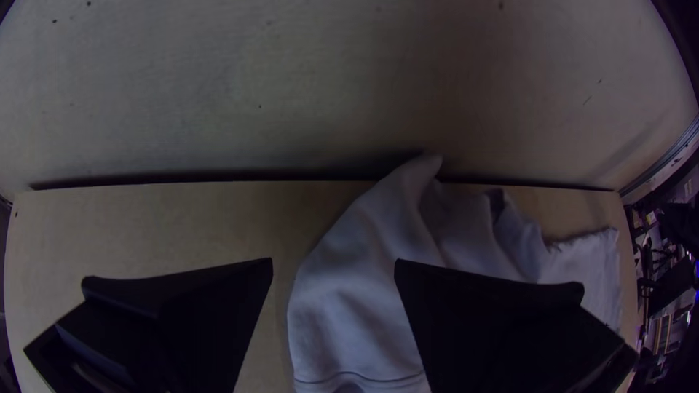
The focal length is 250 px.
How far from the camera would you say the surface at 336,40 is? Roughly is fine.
10 centimeters.
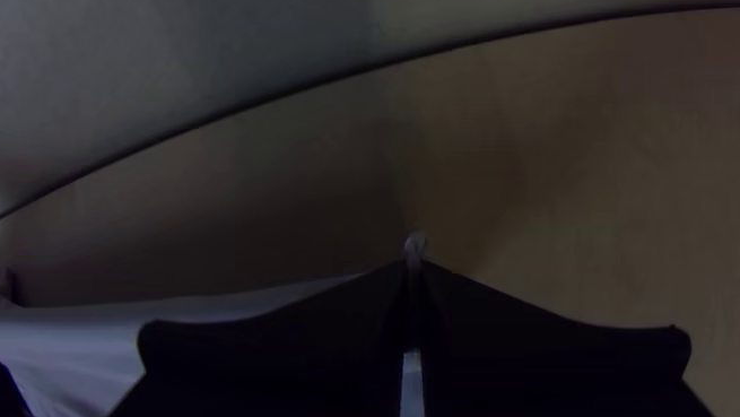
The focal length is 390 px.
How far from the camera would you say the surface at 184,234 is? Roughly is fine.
22 centimeters.
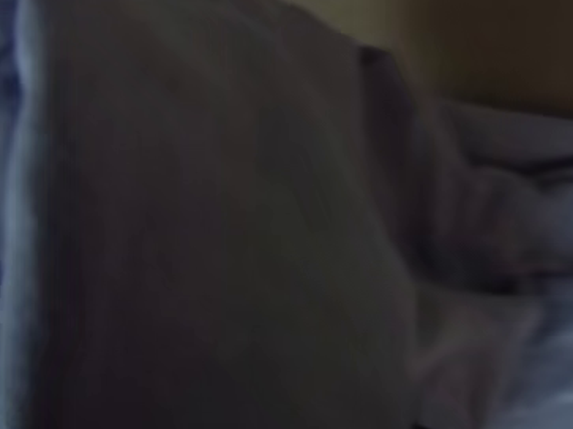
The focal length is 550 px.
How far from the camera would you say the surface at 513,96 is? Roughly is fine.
22 centimeters.
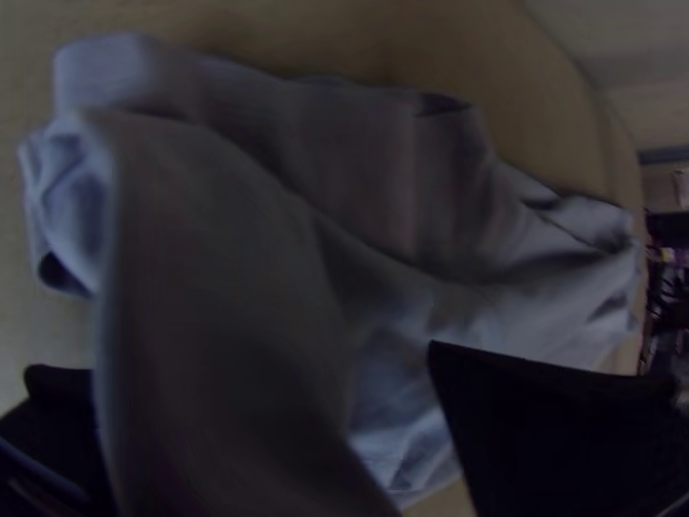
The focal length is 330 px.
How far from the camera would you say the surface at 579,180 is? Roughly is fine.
25 centimeters.
